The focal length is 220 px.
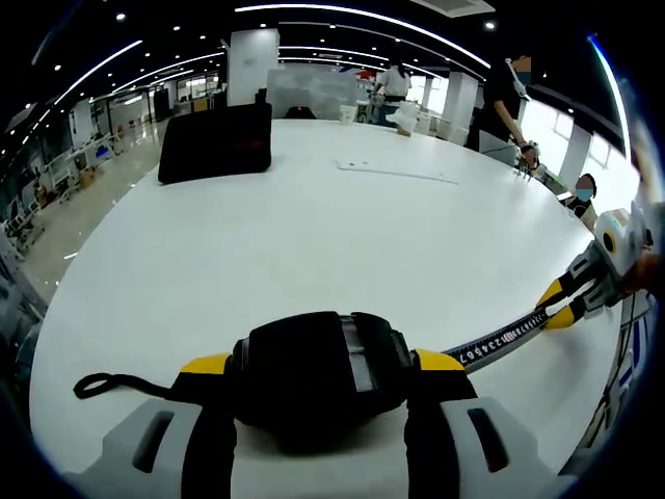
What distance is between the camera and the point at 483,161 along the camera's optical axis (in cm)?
81.1

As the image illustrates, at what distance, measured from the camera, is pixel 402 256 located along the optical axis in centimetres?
24.0

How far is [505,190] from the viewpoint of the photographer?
0.534 metres

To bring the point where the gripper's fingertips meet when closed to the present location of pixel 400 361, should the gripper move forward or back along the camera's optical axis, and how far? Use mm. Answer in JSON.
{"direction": "back", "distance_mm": 40}

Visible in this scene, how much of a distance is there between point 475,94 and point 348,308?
6.618 metres

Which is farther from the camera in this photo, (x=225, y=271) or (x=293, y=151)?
(x=293, y=151)

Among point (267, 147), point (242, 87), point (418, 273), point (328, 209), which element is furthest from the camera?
point (242, 87)

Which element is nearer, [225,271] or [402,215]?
[225,271]

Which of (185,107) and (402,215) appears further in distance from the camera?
(185,107)

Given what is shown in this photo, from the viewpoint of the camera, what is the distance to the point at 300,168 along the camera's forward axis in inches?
15.51

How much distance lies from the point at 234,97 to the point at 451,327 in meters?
5.185

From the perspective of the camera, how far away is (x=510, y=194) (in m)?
0.516

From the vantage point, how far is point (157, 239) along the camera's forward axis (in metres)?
0.224

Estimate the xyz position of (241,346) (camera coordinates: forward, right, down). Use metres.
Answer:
(0.082, -0.036, 0.039)

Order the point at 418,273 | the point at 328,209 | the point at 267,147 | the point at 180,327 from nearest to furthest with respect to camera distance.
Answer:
the point at 180,327
the point at 418,273
the point at 328,209
the point at 267,147

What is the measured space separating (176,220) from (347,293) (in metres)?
0.251

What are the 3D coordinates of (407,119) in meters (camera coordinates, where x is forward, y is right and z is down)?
(0.754, 0.336, -0.564)

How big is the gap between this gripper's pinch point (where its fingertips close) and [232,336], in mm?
88

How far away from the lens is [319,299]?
0.189 m

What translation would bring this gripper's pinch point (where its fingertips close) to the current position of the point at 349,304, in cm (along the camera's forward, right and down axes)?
(7.3, 1.6, -1.5)

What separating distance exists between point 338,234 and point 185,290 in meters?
0.178

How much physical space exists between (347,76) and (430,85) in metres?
6.166

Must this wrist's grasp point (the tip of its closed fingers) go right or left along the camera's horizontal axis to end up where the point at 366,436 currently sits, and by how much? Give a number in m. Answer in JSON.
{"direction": "right", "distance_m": 0.022}

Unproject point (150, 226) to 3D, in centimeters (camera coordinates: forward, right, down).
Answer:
(24.2, -25.8, -4.0)

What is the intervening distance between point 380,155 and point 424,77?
271.03 inches

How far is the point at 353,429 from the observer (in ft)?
0.366

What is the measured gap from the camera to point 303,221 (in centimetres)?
27.0
